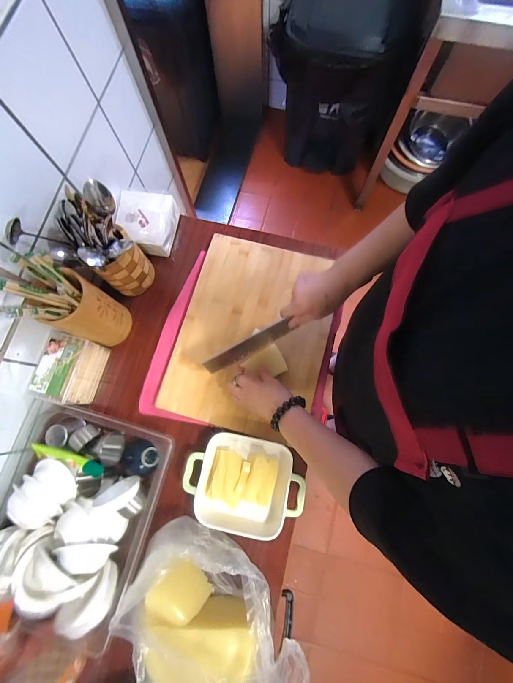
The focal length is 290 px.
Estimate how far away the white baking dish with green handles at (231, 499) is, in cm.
51.4
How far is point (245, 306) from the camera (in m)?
0.567
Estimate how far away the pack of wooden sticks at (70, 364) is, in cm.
53.4
